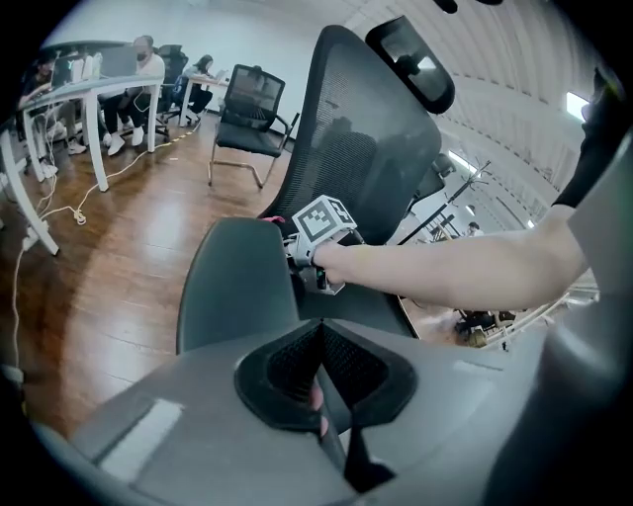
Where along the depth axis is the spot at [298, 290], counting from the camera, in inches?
13.3 inches
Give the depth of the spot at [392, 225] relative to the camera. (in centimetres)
46.6 centimetres
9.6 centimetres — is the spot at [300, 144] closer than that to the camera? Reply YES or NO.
NO
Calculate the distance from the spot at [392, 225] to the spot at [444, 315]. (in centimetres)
247.6 centimetres
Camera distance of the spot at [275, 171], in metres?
1.590 metres
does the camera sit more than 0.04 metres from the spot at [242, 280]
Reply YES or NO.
YES
